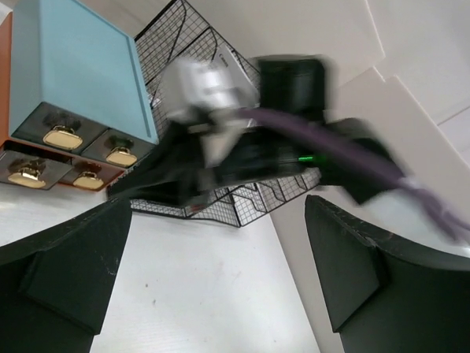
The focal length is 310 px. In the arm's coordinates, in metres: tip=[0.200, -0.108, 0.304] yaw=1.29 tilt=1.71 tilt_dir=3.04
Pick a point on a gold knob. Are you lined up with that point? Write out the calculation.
Gold knob: pixel (61, 136)
Where the gripper would land if lowered vertically: left of the picture
Offset right in the picture ≈ -0.056 m, after correcting for the viewing angle (in raw pixels, the point is right of the landing spot)
Offset up in the picture ≈ 0.183 m
Picture right, in the arm's axes = (cos(yaw), sin(yaw)) = (cos(1.29), sin(1.29)) = (0.277, 0.961)
Picture up, in the arm's axes = (-sin(yaw), cos(yaw)) = (-0.961, 0.277)
Move = offset right × picture right + offset up × picture up = -0.056 × (0.277, 0.961) + 0.183 × (-0.961, 0.277) = (-0.191, -0.003) m
Goal = tip + move = (0.200, -0.108) + (-0.191, -0.003) = (0.009, -0.111) m
Length of the move = √((-0.191)² + (-0.003)²) = 0.191 m
Lined up (within 0.02 m)? 0.191 ≥ 0.02, so no
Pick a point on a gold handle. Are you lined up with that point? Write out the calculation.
Gold handle: pixel (87, 180)
Where the gripper would land if lowered vertically: left of the picture
Offset right in the picture ≈ 0.011 m
Offset up in the picture ≈ 0.224 m
Picture right, in the arm's axes = (cos(yaw), sin(yaw)) = (cos(1.29), sin(1.29)) = (0.277, 0.961)
Picture up, in the arm's axes = (-sin(yaw), cos(yaw)) = (-0.961, 0.277)
Move = offset right × picture right + offset up × picture up = 0.011 × (0.277, 0.961) + 0.224 × (-0.961, 0.277) = (-0.212, 0.073) m
Goal = tip + move = (0.200, -0.108) + (-0.212, 0.073) = (-0.012, -0.035) m
Length of the move = √((-0.212)² + 0.073²) = 0.224 m
Lined up (within 0.02 m)? 0.224 ≥ 0.02, so no
